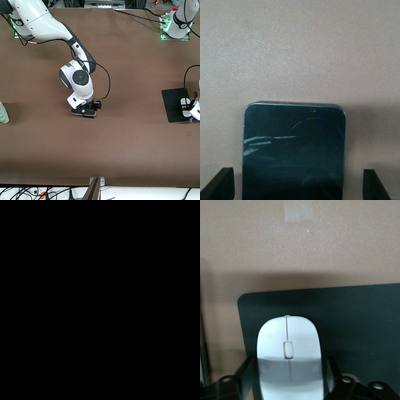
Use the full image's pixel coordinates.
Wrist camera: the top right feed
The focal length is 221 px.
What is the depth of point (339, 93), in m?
0.17
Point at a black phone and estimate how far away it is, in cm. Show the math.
Position in the image: (293, 150)
Endpoints: (243, 160), (344, 163)
Apparent size = sqrt((344 - 243)**2 + (163 - 160)**2) = 101 px
True size ~ 7.2 cm
Distance from the camera = focal length * true size / apparent size = 221 * 7.2 / 101 = 15.8 cm
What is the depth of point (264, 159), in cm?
15.7
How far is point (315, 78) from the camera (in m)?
0.17
